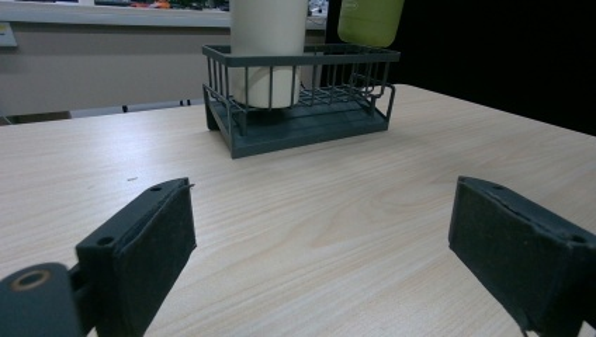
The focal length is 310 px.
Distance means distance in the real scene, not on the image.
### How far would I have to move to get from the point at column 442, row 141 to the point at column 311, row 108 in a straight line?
roughly 18.2 centimeters

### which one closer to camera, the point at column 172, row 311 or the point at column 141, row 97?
the point at column 172, row 311

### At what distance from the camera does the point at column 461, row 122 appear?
roughly 49.2 centimeters

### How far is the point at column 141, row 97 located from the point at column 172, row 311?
roughly 149.7 centimeters

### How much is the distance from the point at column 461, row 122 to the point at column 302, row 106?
roughly 27.2 centimeters

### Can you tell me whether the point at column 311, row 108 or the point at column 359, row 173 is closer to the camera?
the point at column 359, row 173

